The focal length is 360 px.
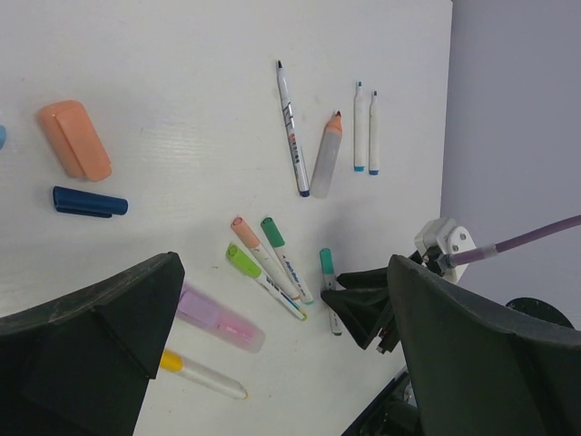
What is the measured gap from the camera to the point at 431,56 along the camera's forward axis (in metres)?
0.63

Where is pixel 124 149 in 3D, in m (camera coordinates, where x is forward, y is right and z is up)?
(0.232, -0.111, 0.047)

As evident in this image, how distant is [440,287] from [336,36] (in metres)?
0.37

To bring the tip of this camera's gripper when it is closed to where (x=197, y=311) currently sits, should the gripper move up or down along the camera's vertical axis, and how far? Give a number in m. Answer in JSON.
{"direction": "down", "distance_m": 0.052}

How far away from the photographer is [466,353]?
81mm

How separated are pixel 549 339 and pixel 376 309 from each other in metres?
0.31

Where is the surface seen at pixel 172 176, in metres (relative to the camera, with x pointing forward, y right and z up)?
(0.260, -0.090, 0.033)

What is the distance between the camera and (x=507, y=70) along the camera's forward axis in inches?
26.94

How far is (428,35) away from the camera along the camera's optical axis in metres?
0.61

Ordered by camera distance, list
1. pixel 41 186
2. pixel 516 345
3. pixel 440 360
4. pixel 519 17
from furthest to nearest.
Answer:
pixel 519 17
pixel 41 186
pixel 440 360
pixel 516 345

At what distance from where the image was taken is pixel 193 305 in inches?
10.55

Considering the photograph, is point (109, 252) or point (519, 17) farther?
point (519, 17)

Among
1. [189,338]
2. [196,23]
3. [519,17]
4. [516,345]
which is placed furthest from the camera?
[519,17]

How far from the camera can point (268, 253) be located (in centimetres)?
33.6

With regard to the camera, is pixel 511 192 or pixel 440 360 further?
pixel 511 192

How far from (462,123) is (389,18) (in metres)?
0.35

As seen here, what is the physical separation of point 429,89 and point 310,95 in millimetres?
363

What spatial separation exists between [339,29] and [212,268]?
30.3 cm

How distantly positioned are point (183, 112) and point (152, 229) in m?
0.09

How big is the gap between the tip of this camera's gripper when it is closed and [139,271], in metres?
0.06

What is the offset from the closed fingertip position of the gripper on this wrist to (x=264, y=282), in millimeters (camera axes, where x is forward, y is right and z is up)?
(189, -24, -41)

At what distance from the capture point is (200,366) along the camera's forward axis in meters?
0.29

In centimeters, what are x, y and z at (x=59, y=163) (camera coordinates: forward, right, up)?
(20.3, -13.6, 3.4)

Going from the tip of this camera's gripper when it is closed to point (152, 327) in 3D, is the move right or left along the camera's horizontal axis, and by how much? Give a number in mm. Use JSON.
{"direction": "left", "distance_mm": 44}

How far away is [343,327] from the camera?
48.0cm

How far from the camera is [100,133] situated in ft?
0.72

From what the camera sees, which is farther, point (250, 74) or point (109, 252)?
point (250, 74)
